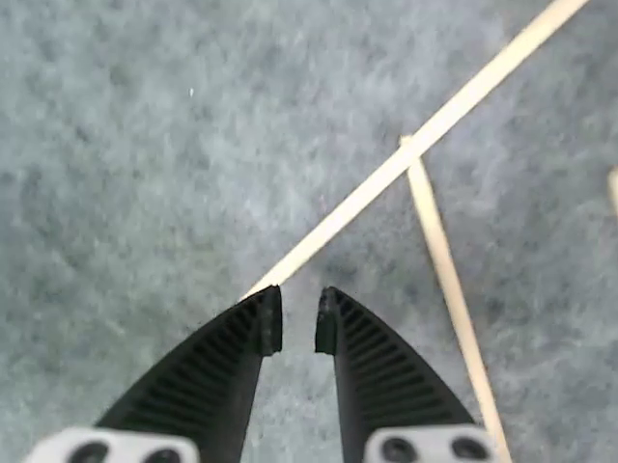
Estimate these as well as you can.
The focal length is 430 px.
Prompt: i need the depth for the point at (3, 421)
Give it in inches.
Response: About 6.2 in from the camera.

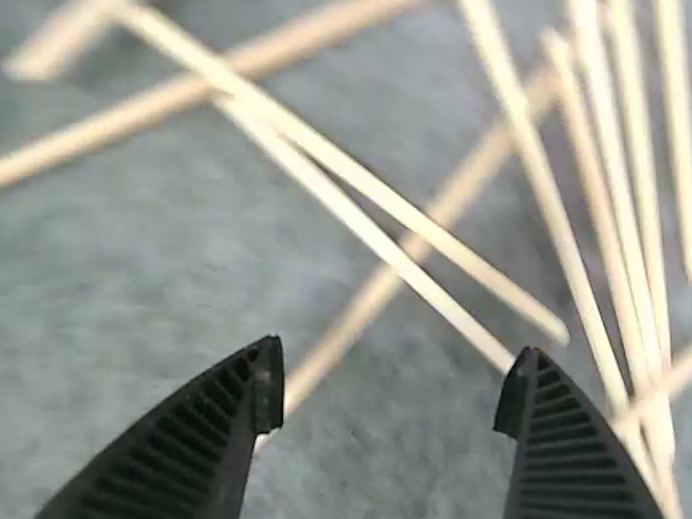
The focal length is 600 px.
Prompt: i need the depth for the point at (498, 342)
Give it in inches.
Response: About 7.3 in from the camera.

